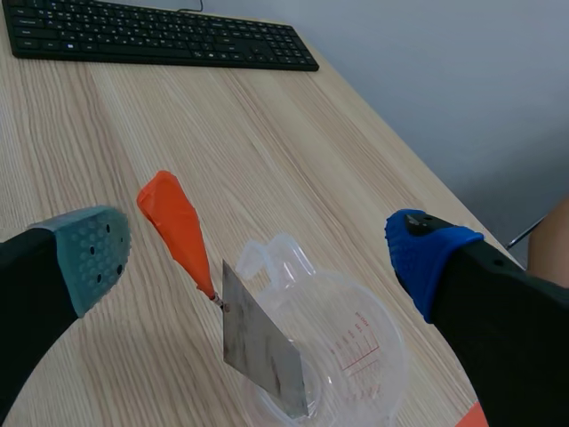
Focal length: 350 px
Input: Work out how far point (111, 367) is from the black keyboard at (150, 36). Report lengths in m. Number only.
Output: 0.406
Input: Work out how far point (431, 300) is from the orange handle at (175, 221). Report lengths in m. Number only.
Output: 0.077
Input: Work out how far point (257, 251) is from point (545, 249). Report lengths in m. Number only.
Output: 0.584
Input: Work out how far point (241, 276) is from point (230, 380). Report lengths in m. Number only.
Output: 0.083
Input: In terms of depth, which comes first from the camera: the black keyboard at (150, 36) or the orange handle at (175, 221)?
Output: orange handle
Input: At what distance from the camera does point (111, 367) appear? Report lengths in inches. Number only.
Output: 8.7
